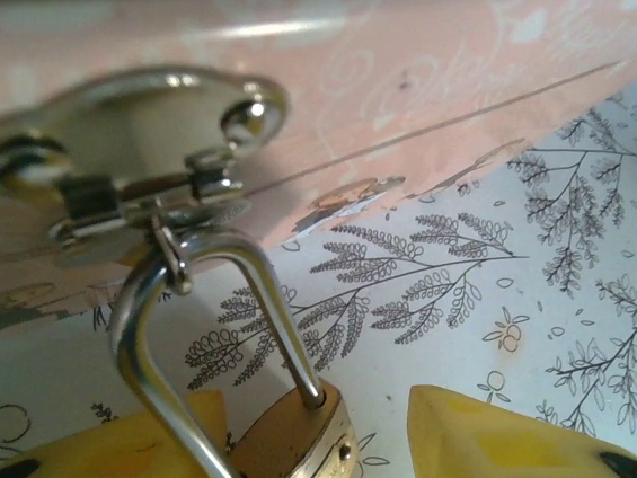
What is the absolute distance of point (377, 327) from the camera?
0.389ft

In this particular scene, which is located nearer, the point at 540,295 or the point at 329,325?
the point at 329,325

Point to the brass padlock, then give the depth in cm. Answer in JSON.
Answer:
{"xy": [289, 452], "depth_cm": 7.6}

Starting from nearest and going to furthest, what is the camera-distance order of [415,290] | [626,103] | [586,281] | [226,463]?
[226,463] < [415,290] < [586,281] < [626,103]

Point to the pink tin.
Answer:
(396, 69)

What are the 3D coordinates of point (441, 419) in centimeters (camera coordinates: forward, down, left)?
(7.4, 3.1, -2.1)

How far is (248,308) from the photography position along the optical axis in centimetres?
10.8

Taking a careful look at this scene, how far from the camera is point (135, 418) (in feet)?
0.251

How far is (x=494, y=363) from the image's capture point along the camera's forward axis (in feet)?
0.420

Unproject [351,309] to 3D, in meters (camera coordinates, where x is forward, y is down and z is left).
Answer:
(0.117, 0.019, -0.009)

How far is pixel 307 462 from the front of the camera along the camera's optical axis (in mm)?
75

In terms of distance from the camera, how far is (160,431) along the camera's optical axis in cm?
7.2

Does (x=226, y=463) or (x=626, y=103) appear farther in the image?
(x=626, y=103)

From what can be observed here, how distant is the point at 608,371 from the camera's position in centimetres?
14.2

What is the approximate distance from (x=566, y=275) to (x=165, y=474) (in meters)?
0.140

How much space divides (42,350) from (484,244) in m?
0.124

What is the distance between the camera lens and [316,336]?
0.367 ft

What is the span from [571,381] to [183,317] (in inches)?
4.65

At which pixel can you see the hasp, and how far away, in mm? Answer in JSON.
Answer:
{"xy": [159, 187], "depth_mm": 47}

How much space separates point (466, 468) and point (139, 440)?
51mm
